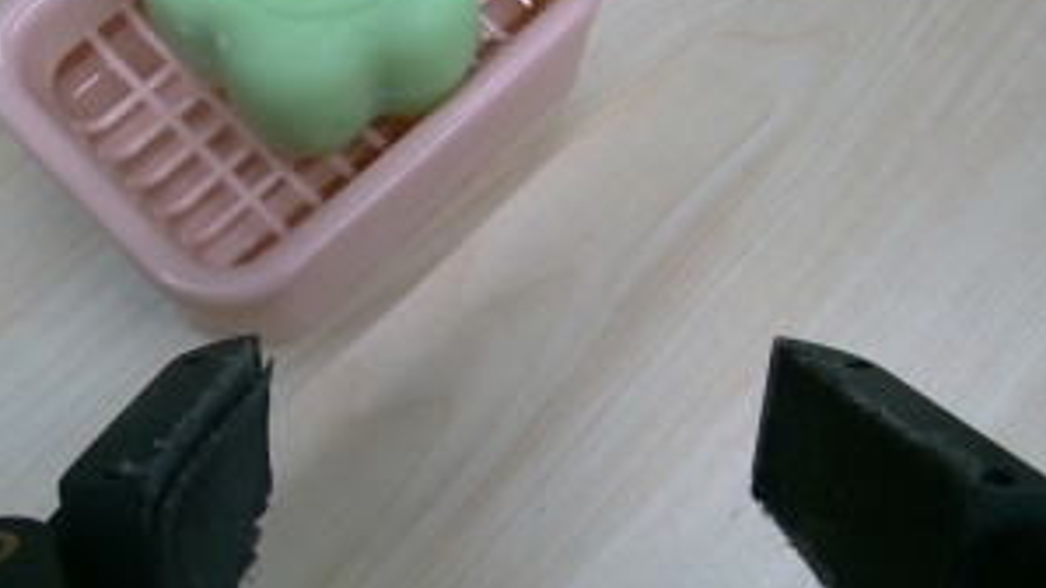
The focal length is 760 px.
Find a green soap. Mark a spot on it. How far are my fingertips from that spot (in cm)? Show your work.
Where the fingertips would meet: at (516, 383), depth ≈ 11.2 cm
Green soap: at (309, 12), depth ≈ 13.5 cm
Forward = object depth − fingertip depth = 13.5 − 11.2 = 2.3 cm
Right of the fingertips ≈ -3.5 cm
Down from the fingertips ≈ -6.5 cm
Distance = √(forward² + right² + down²) = √(2.3² + (-3.5)² + (-6.5)²) = 7.7 cm
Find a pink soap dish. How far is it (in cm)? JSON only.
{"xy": [421, 204], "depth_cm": 17.0}
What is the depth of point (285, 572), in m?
0.166
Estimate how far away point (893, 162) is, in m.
0.195
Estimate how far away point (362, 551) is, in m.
0.168
